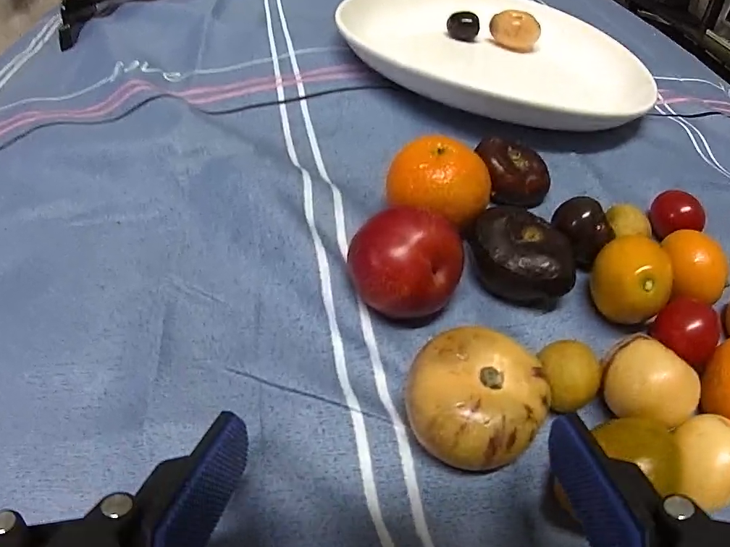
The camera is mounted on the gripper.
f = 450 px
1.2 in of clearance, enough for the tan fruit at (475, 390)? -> Nope.
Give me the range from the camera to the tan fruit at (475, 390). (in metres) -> 0.125 m.
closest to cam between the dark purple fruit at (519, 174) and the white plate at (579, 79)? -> The dark purple fruit.
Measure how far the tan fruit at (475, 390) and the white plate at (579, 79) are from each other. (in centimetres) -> 30.9 cm.
